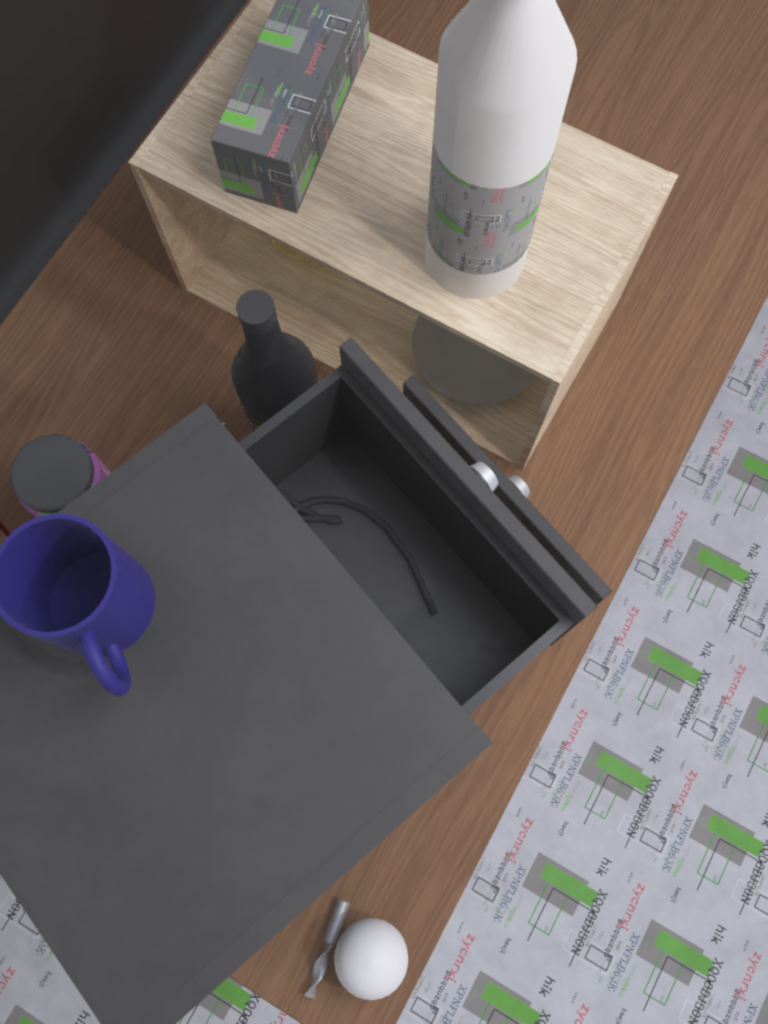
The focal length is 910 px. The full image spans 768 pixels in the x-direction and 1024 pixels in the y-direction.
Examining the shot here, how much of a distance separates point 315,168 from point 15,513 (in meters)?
0.48

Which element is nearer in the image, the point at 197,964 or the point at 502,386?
the point at 197,964

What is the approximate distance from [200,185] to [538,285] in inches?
12.51

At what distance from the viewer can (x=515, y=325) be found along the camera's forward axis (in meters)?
0.79

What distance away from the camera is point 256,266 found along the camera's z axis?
41.55 inches

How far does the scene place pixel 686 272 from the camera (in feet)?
3.47

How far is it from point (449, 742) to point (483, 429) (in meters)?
0.48

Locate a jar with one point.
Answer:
(54,473)

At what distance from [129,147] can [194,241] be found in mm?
242

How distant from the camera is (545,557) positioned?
2.094 ft

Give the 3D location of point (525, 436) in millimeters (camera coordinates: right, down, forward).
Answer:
(154, -82, 995)

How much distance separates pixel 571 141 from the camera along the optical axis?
2.751 feet

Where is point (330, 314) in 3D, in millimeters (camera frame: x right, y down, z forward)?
(-61, -224, 1038)

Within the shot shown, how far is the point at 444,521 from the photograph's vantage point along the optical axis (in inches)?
29.23

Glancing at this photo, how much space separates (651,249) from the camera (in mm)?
1067

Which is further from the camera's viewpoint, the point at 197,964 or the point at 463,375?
the point at 463,375

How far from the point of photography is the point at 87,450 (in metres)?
0.91

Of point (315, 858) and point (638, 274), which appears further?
point (638, 274)
